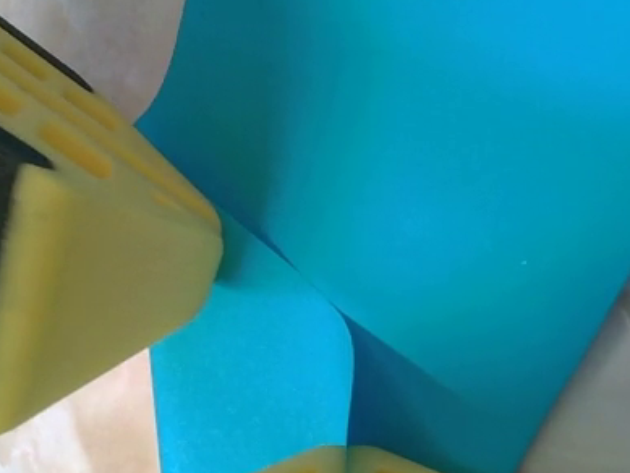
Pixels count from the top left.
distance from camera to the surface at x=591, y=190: 7.4 centimeters
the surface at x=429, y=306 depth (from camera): 8.7 centimeters
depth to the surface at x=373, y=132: 9.4 centimeters
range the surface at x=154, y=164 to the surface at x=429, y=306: 4.8 centimeters
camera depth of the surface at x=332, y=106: 9.8 centimeters
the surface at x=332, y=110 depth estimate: 9.8 centimeters
